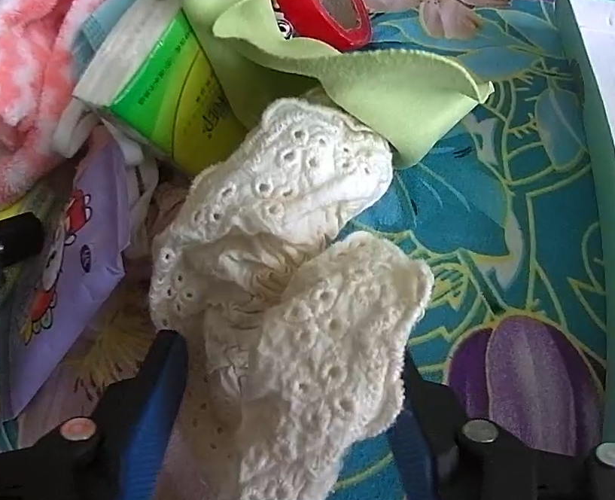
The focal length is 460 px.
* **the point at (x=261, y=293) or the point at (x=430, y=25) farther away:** the point at (x=430, y=25)
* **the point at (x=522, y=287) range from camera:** 131mm
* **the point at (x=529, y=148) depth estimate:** 154mm
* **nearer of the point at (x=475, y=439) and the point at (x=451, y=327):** the point at (x=475, y=439)
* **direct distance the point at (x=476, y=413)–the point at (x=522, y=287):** 41mm
